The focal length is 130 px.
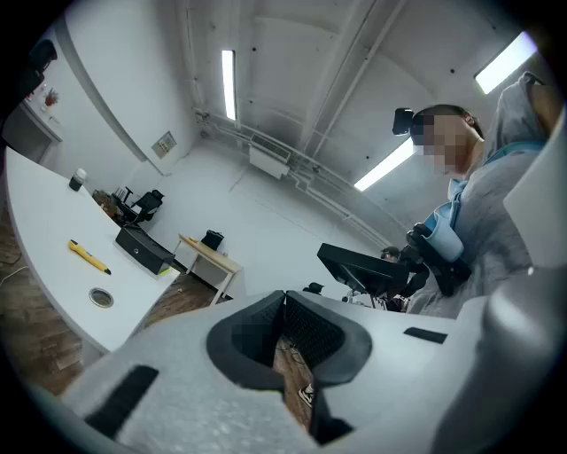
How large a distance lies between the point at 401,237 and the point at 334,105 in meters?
3.930

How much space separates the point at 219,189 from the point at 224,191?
5.49 inches

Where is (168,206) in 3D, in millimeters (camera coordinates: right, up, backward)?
(-2658, 476, -2542)

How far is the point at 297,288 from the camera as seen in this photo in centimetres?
272.3

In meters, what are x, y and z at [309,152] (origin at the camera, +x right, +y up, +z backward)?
(0.590, 1.640, -2.729)

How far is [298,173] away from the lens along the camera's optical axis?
2765 mm

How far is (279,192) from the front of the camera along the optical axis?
3144mm

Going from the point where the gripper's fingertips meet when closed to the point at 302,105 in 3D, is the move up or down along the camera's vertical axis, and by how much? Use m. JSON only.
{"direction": "up", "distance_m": 2.151}

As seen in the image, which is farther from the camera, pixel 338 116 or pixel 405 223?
pixel 405 223

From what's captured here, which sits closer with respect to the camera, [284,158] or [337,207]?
[284,158]

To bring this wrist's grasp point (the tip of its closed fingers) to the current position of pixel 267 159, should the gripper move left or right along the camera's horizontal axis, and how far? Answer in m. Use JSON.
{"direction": "left", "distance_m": 0.323}

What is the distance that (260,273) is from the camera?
2.661 m

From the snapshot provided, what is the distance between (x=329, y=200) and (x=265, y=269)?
195.4cm

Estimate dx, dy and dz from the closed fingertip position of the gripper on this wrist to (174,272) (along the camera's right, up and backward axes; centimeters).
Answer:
(-55.0, -17.8, -43.5)

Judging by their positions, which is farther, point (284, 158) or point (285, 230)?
point (285, 230)

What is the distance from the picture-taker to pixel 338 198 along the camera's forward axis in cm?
318.5

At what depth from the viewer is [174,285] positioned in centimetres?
164.1

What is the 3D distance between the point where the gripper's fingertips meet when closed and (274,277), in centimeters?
278.2

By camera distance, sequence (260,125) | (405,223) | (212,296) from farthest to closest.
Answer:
(405,223)
(260,125)
(212,296)

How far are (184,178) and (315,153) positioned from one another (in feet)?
10.246

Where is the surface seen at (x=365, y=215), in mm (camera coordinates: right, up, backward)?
(2200, 310, -3244)

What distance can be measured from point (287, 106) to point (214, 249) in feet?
9.872

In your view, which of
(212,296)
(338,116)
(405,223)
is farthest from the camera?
(405,223)

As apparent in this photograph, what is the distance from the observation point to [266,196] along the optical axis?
3.060m

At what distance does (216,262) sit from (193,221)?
1533 mm

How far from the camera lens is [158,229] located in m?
2.388

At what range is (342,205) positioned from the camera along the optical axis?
319.9 cm
